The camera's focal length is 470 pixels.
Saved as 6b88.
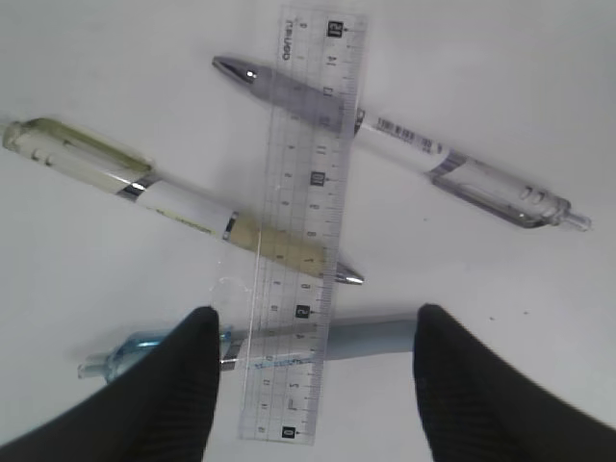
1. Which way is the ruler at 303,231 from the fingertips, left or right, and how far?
4 mm to the left.
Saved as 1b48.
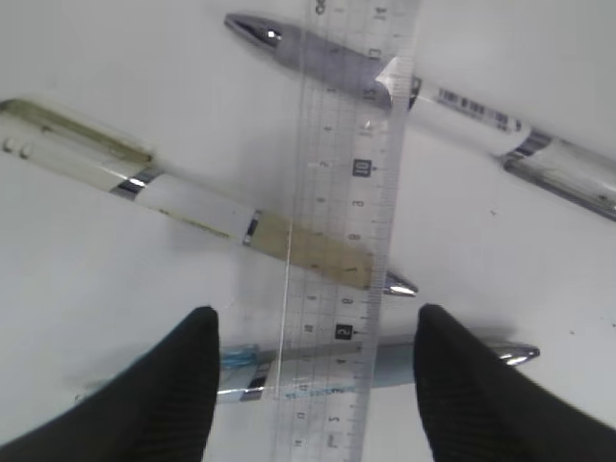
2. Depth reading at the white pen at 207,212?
132 mm.
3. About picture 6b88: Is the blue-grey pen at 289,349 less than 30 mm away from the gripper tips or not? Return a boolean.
False
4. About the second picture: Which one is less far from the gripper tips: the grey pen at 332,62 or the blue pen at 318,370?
The blue pen.
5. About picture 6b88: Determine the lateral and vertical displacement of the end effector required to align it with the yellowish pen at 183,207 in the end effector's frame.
46 mm to the left, 17 mm up.
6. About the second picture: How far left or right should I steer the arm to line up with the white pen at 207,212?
31 mm to the left.
